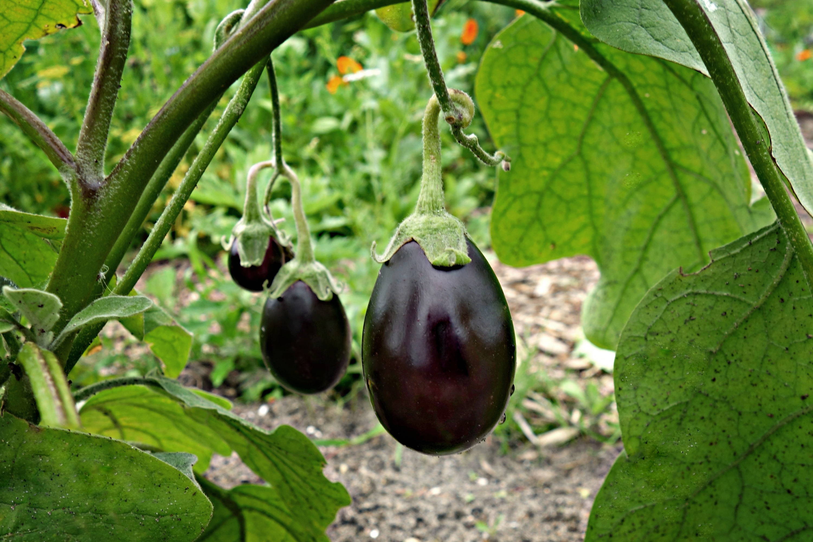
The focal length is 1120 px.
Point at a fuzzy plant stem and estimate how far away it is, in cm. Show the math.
Pixel: (175, 204)
Edge pixels: (67, 372), (263, 62)
Size in pixels = sqrt((263 - 67)**2 + (372 - 62)**2) = 367 px
Actual size ~ 20.2 cm
Distance = focal length * actual size / size in pixels = 1120 * 20.2 / 367 = 61.6 cm
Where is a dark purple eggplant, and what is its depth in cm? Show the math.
Pixel: (438, 351)
Edge pixels: (417, 244), (443, 453)
Size in pixels = sqrt((443 - 417)**2 + (453 - 244)**2) = 211 px
Actual size ~ 10.1 cm
Distance = focal length * actual size / size in pixels = 1120 * 10.1 / 211 = 53.6 cm
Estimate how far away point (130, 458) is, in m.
0.502
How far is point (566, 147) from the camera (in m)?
0.857
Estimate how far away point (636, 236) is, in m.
0.868
